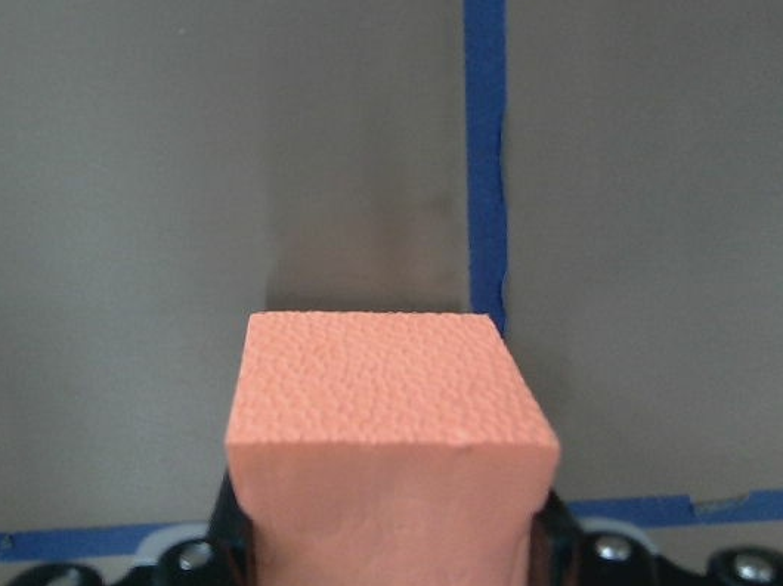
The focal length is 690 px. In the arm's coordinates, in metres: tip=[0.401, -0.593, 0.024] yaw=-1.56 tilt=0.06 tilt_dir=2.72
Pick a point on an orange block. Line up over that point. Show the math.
Orange block: pixel (393, 449)
Where the gripper would land: (377, 484)
Error right in the picture ≈ 0.002 m
Error up in the picture ≈ 0.028 m
Picture right, in the arm's axes = (cos(yaw), sin(yaw)) = (cos(-1.56), sin(-1.56)) = (0.011, -1.000)
Picture up, in the arm's axes = (-sin(yaw), cos(yaw)) = (1.000, 0.011)
Move = error right · picture right + error up · picture up = 0.002 · (0.011, -1.000) + 0.028 · (1.000, 0.011) = (0.028, -0.002) m
New position = tip + move = (0.401, -0.593) + (0.028, -0.002) = (0.429, -0.595) m
Length of the move = √(0.028² + (-0.002)²) = 0.028 m
Lined up before the move (within 0.02 m)? 0.028 ≥ 0.02, so no
